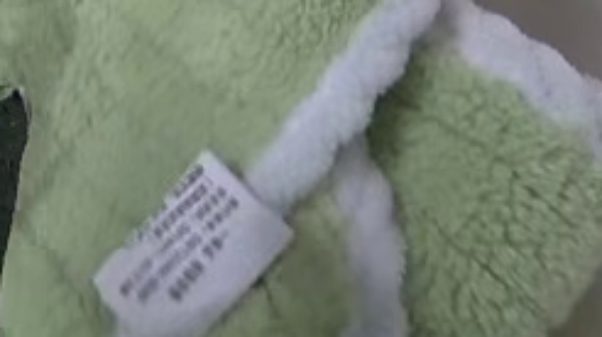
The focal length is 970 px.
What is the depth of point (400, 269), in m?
0.140
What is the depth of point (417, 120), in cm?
15.2
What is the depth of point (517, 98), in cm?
14.6
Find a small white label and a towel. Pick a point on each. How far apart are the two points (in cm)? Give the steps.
Small white label: at (196, 242), depth ≈ 14.5 cm
Towel: at (157, 30), depth ≈ 16.7 cm
Gap across the image ≈ 3.3 cm
Depth gap = 16.7 − 14.5 = 2.2 cm
Total distance = √(gap across the image² + depth gap²) = √(3.3² + 2.2²) = 4.0 cm
